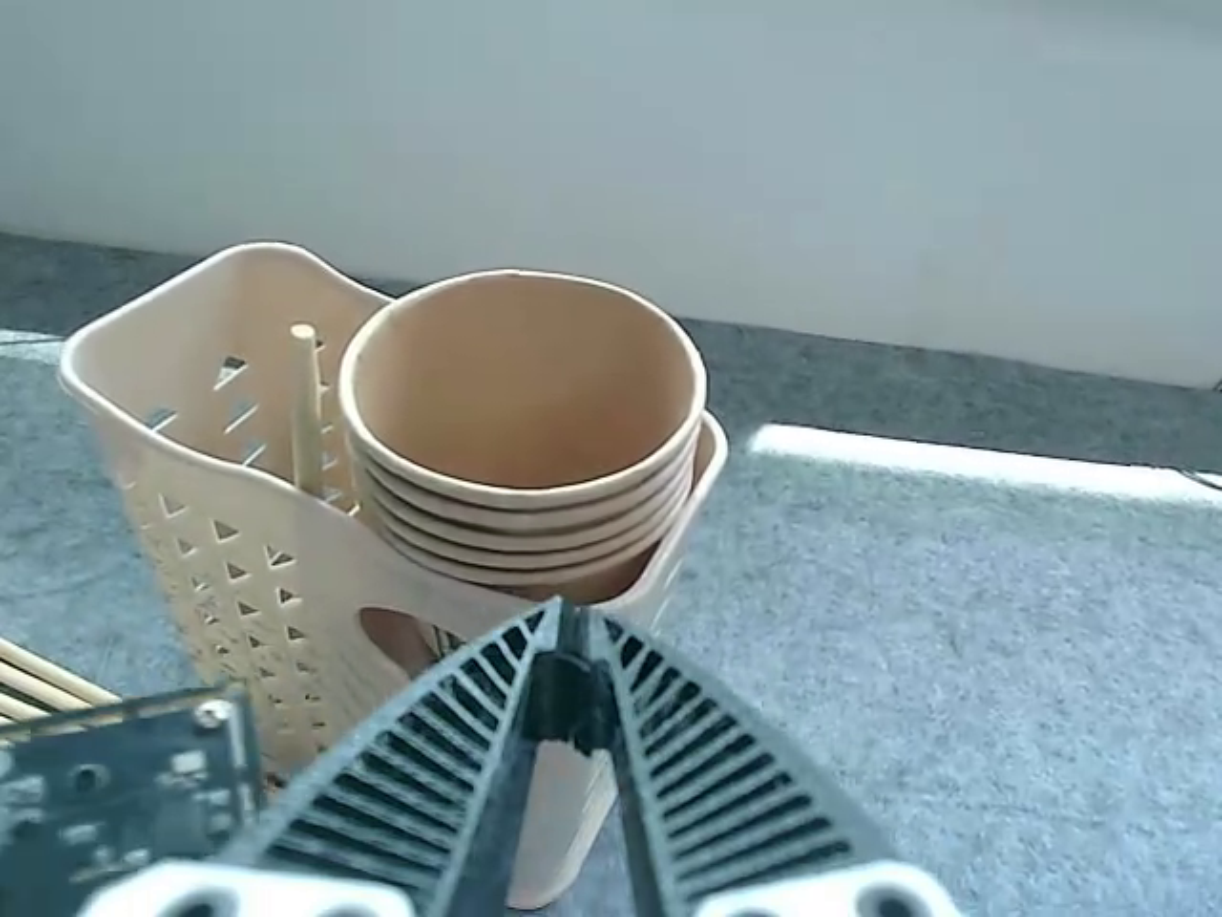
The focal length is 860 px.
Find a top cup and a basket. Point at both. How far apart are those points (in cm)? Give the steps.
Top cup: at (506, 390), depth ≈ 21.5 cm
Basket: at (277, 581), depth ≈ 20.5 cm
Difference across the image ≈ 7.0 cm
Depth difference = 21.5 - 20.5 = 1.0 cm
Straight-line distance = √(difference across the image² + depth difference²) = √(7.0² + 1.0²) = 7.1 cm
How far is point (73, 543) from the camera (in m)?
0.345
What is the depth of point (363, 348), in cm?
17.6
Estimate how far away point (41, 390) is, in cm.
40.4
